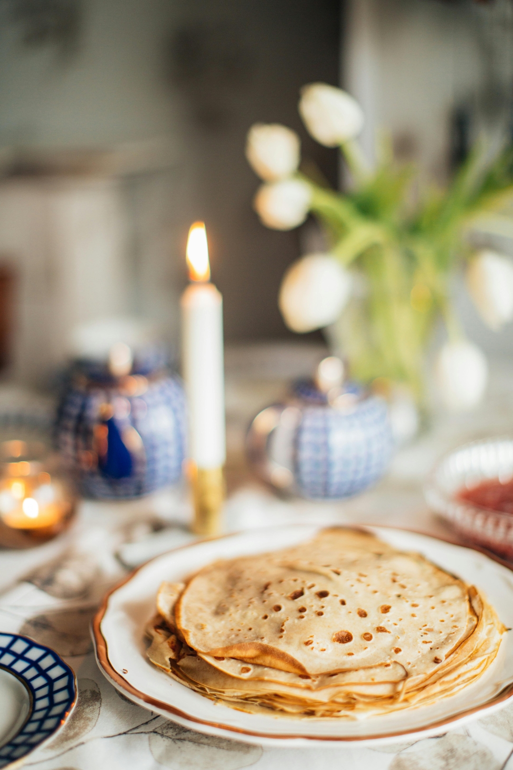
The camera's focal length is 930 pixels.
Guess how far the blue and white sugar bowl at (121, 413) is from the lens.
76.9 cm
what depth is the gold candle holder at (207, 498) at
73.3 cm
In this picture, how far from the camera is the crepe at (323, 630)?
54.0 cm
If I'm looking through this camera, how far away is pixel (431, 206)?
83.6 cm
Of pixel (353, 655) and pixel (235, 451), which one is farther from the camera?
Pixel (235, 451)
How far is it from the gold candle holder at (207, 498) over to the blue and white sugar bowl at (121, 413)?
10.5 cm
